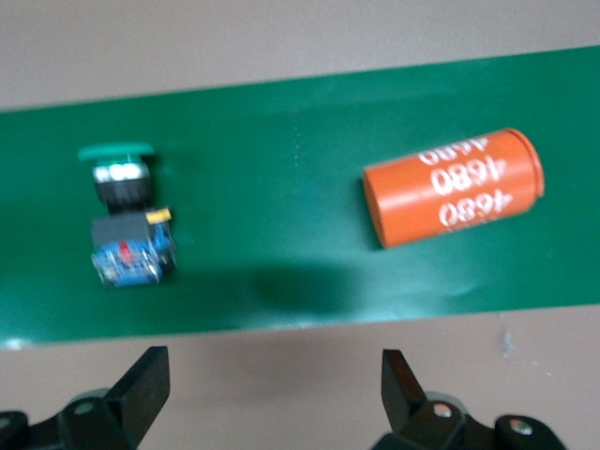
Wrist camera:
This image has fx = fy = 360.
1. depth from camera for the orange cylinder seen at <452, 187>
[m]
0.179 m
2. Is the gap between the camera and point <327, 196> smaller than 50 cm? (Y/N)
Y
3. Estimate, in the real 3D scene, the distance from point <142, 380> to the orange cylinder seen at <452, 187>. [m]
0.158 m
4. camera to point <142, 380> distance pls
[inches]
5.0 in
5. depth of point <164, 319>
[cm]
22.3 cm
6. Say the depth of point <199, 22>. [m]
0.279 m
